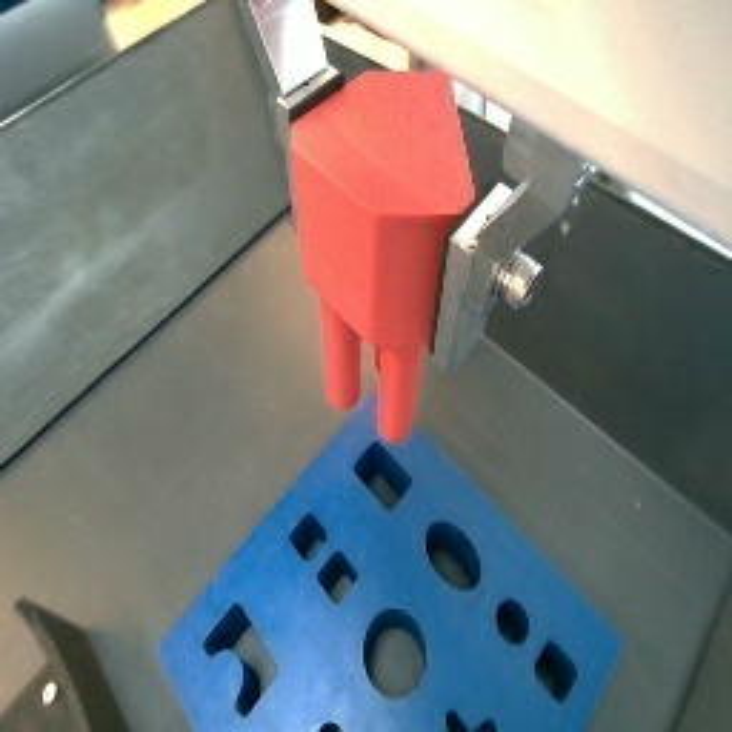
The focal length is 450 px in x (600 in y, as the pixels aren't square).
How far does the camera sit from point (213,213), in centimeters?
54.2
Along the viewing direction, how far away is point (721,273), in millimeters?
297
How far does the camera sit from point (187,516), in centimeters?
41.2
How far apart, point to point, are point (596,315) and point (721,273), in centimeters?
9.0
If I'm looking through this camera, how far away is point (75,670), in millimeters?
320
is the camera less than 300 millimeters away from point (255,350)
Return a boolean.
false
